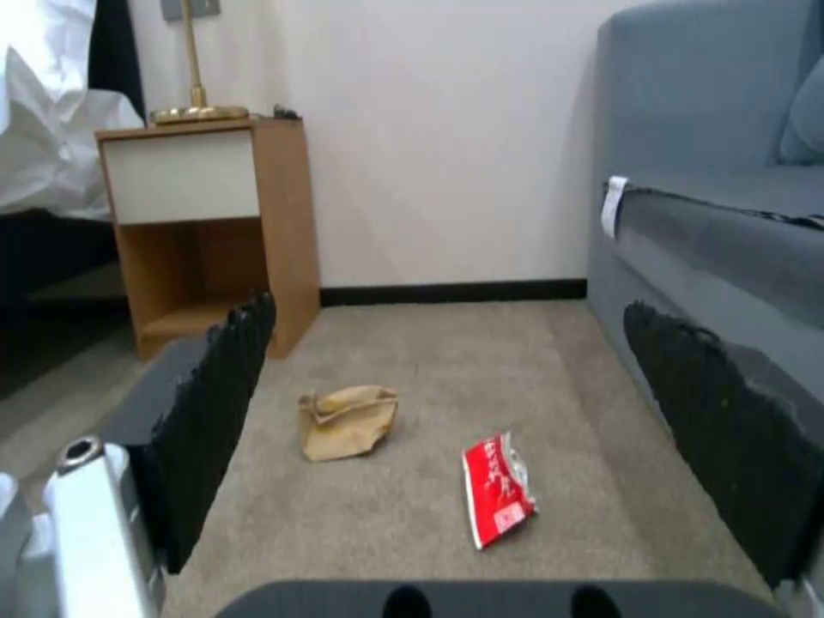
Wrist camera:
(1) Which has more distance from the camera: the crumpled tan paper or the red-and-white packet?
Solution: The crumpled tan paper is deeper.
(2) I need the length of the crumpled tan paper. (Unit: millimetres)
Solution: Approximately 167 millimetres.
